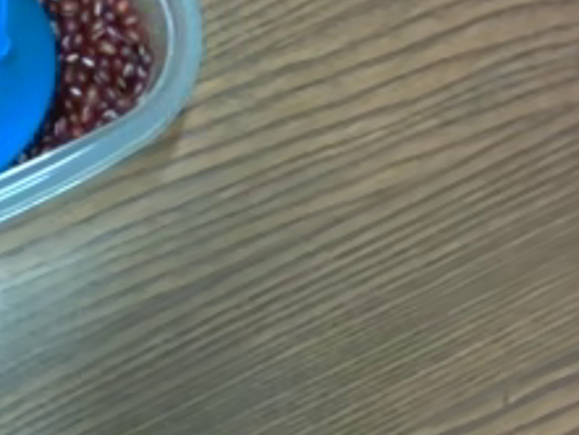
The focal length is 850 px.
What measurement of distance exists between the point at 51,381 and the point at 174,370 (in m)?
0.05

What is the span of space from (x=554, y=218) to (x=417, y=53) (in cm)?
8.8

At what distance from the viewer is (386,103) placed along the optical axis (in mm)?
370

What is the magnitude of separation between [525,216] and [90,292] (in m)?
0.18

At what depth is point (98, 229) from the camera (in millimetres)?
331

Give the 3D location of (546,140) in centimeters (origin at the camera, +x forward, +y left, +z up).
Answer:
(38.9, -10.1, 3.1)

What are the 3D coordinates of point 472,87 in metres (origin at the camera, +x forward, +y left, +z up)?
(0.382, -0.071, 0.052)

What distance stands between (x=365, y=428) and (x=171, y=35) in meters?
0.18

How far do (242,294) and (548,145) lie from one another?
143 mm

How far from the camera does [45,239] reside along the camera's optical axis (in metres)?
0.32

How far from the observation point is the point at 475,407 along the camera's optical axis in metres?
0.37

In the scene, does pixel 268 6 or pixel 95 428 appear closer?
pixel 95 428

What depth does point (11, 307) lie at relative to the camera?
0.32 metres

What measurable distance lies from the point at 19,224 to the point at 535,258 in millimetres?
212

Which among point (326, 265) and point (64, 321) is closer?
point (64, 321)

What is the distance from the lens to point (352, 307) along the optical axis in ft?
1.18

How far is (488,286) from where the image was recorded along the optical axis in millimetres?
376

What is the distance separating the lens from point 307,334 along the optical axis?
0.35m

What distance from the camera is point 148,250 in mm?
336

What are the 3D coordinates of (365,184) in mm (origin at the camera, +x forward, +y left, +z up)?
(365, -28, 13)
